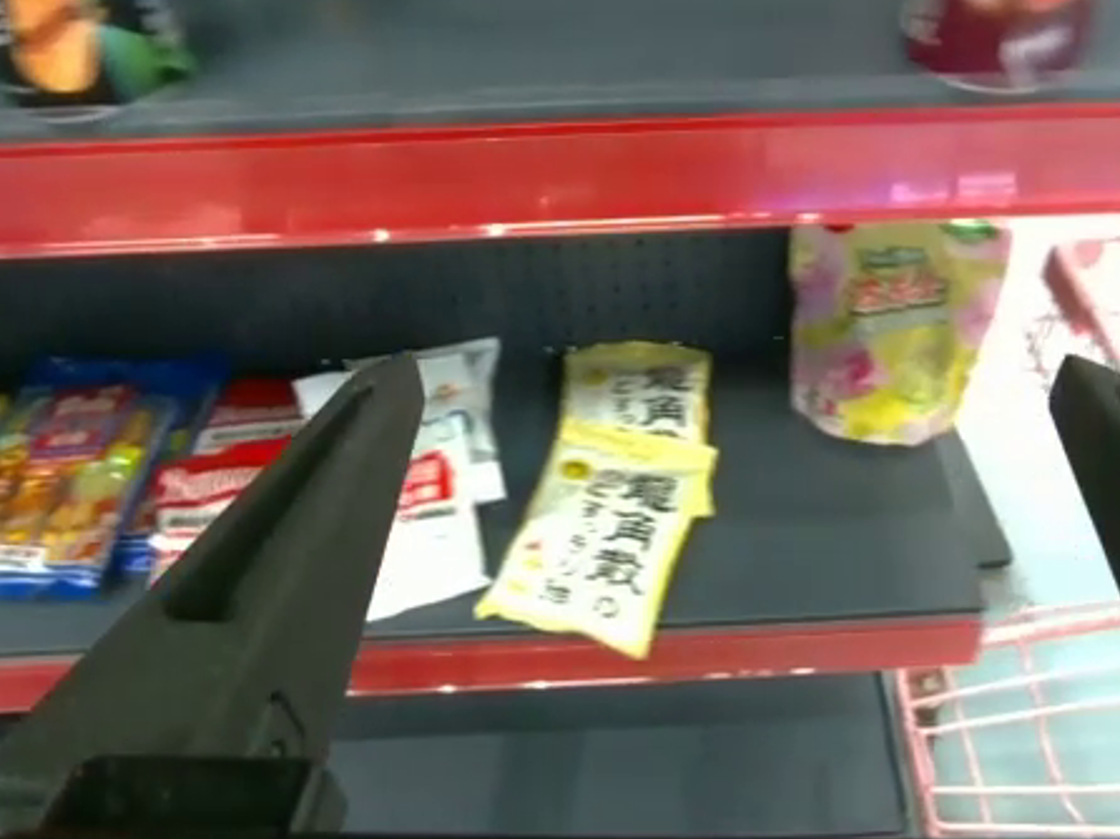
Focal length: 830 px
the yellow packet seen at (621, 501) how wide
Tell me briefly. The breadth of the yellow packet seen at (621, 501) is about 12.2 centimeters.
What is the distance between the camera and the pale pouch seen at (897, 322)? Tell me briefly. Along the camera's viewing axis, the pale pouch seen at (897, 322) is 66.0 centimeters out.
